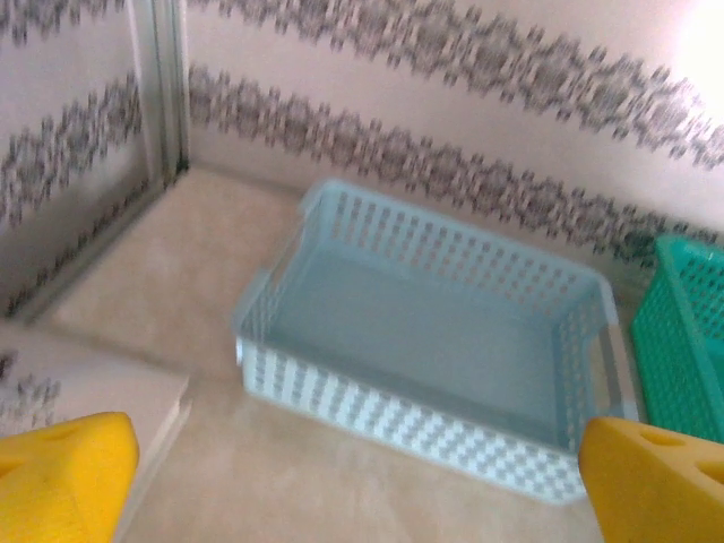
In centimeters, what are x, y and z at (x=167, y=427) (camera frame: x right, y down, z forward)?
(-12.6, 10.3, 29.9)

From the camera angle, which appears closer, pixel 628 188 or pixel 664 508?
pixel 664 508

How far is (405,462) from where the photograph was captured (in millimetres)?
345

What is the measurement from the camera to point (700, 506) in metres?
0.064

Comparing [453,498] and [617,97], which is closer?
[453,498]

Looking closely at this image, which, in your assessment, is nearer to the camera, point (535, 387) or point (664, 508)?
point (664, 508)

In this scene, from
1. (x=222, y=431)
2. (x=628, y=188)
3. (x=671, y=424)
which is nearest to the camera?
(x=222, y=431)

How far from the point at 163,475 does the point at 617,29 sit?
51.2 centimetres

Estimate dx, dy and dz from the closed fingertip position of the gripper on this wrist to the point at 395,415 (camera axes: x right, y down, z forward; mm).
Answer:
(28, 63, 214)

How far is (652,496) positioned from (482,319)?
0.394 m

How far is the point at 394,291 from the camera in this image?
0.462 metres

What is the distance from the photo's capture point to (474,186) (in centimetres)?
51.7

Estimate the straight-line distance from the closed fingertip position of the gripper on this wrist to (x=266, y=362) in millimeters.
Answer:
220

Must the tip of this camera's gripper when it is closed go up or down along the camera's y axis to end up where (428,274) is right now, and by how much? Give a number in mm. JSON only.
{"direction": "up", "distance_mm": 35}

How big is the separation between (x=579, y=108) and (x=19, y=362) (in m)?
0.518

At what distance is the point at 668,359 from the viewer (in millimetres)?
404

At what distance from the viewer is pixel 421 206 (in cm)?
55.1

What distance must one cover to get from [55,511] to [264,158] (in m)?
0.524

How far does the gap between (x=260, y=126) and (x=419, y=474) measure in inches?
16.26

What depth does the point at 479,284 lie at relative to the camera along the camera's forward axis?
46.5 centimetres

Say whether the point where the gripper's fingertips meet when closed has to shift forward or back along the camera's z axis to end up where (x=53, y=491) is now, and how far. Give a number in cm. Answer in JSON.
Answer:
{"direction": "back", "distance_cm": 2.3}

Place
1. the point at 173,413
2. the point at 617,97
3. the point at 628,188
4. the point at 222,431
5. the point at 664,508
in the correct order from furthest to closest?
1. the point at 628,188
2. the point at 617,97
3. the point at 222,431
4. the point at 173,413
5. the point at 664,508

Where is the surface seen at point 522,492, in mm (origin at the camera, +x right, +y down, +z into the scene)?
(131, 169, 344)

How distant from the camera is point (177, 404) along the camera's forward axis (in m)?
0.307

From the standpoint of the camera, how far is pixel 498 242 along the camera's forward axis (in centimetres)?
43.0

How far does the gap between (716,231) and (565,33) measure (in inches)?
11.13

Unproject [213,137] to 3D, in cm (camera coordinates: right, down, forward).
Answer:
(-17.7, -17.2, 55.4)
